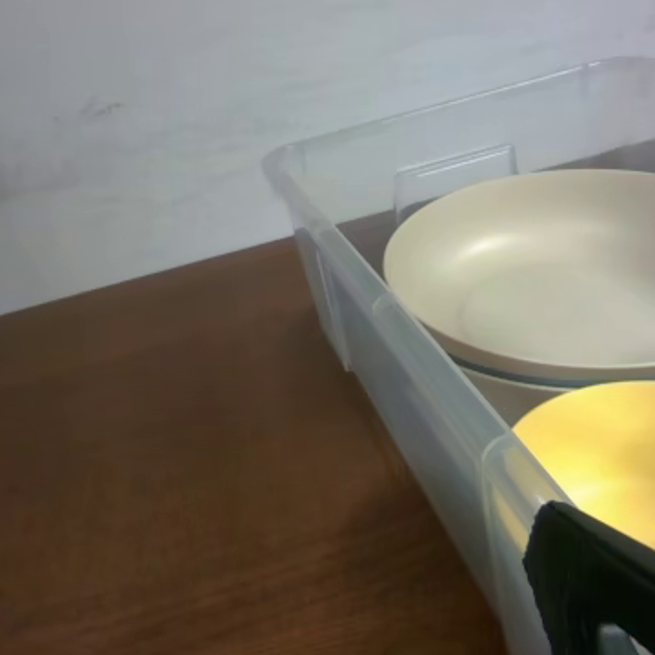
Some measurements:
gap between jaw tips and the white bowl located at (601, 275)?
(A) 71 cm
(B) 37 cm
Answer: B
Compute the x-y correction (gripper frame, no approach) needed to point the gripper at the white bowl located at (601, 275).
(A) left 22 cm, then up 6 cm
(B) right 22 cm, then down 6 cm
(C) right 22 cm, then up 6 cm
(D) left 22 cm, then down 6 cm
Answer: B
